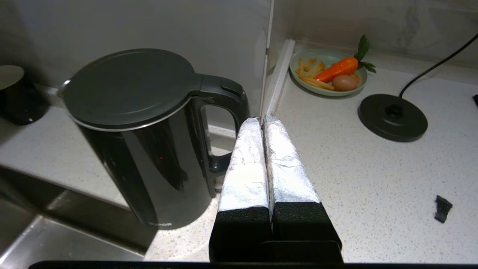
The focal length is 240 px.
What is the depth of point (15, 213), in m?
0.544
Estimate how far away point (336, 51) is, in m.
0.683
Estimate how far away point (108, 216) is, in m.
0.465
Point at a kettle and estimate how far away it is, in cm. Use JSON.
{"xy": [142, 142], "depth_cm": 22.5}
